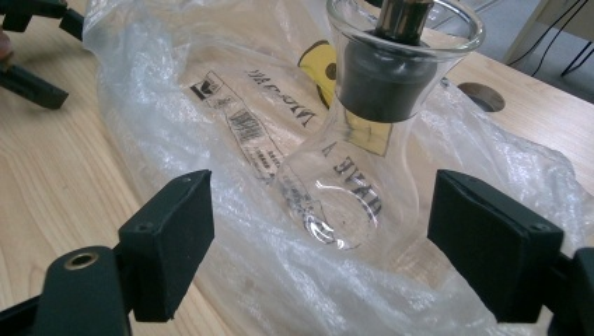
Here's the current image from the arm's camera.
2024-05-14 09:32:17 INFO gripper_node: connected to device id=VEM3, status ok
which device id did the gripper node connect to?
The gripper node connected to device id VEM3.
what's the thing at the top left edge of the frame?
part of a black device
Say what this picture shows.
A clear glass vessel with a black stopper lies on a crumpled plastic bag between two black gripper fingers.
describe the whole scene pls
A wooden-looking table holds a crumpled translucent plastic bag with dark printing and a yellow graphic. A clear glass vessel with a black stopper and a metallic part on top is on the bag, with black gripper fingers on either side. Some dark cables are visible in the background at the top right.
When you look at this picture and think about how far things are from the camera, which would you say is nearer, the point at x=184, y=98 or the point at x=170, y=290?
point at x=170, y=290
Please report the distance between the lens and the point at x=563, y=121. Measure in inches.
11.9
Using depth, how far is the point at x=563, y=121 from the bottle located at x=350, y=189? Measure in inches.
9.7
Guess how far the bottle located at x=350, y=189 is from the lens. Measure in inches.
9.1
